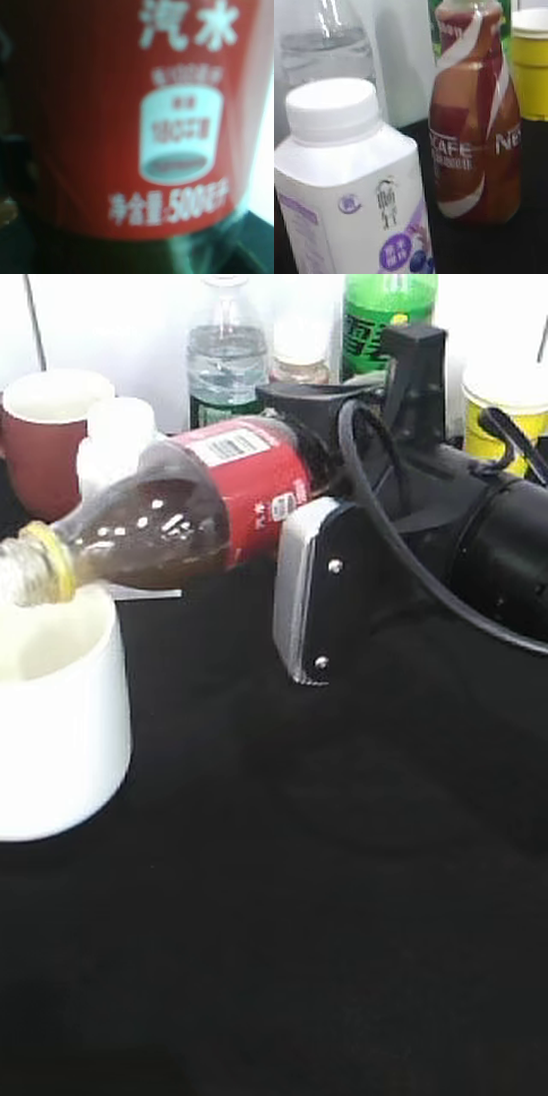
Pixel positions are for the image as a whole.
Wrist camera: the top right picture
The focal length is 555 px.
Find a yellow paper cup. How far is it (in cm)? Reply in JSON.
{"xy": [547, 56], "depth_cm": 47.2}
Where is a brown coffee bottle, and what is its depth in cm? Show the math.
Position in the image: (475, 108)
Opposite edges: (431, 95), (515, 94)
Size in pixels = sqrt((515 - 431)**2 + (95 - 94)**2) = 84 px
True size ~ 5.0 cm
Distance = focal length * true size / size in pixels = 555 * 5.0 / 84 = 33.0 cm
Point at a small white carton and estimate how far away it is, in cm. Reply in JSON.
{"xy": [358, 215], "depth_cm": 23.7}
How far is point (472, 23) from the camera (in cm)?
30.3
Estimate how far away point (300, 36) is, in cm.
35.0
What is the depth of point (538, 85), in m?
0.48
